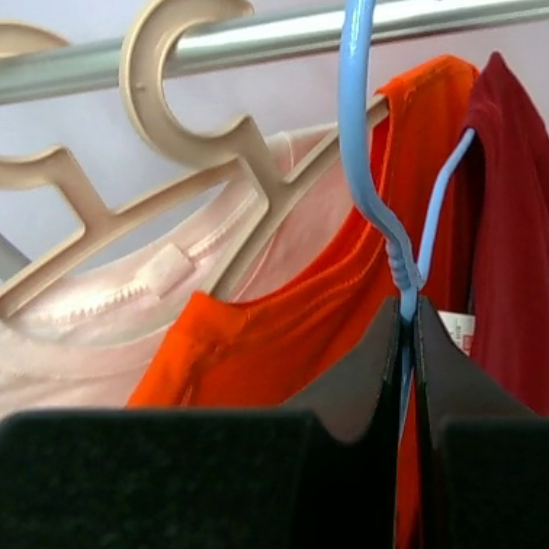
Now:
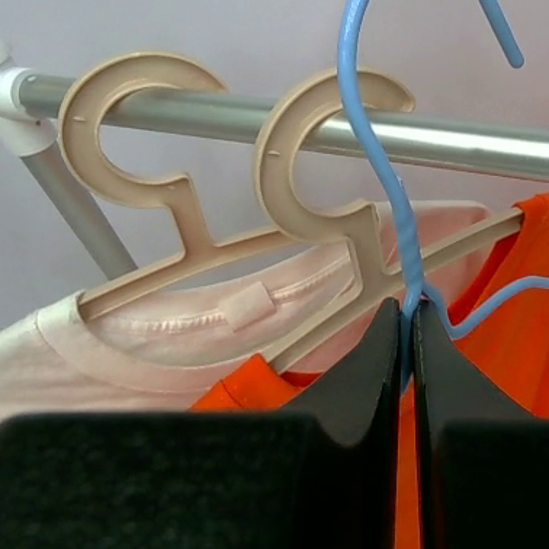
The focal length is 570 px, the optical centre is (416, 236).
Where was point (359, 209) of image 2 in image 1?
[239, 123]
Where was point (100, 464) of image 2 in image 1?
on the gripper
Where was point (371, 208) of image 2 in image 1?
[249, 119]
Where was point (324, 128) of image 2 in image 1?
[180, 49]
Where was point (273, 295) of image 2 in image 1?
[188, 253]
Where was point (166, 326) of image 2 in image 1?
[89, 308]
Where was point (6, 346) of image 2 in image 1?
out of view
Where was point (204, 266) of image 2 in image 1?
[107, 239]
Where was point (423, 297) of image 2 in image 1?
on the gripper
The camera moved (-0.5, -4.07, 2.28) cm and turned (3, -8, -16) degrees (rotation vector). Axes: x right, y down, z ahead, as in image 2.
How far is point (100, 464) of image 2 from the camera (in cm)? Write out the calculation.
Match in image 1: it moves with the camera, so can't triangulate
Depth: about 3.3 cm
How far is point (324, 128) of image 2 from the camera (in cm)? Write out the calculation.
Match in image 1: (180, 49)
Lens distortion: small
Without the rotation = (180, 49) rotated by (-3, 8, 16) degrees = (323, 44)
Disparity in y = 44 - 128 = -84 px
Pixels from centre = 44 - 236 = -192 px
Depth = (focal length * move down - pixels from centre * move ahead) / disparity = (570 * (-4.07) - (-192) * 2.28) / (-84) = (-2319.9 - (-437.76)) / (-84) = -1882.14 / (-84) = 22.4 cm
